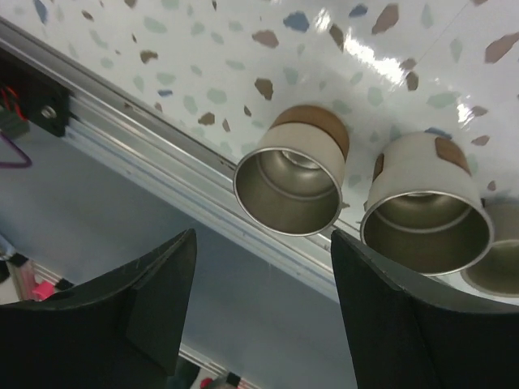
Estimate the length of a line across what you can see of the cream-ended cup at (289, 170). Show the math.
Real size ≈ 9.9 cm
Opposite edges: (282, 233), (298, 106)
Apparent size = √((298 - 282)² + (233 - 106)²) = 128 px
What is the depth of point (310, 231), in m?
0.236
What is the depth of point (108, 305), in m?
0.067
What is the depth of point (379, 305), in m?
0.086
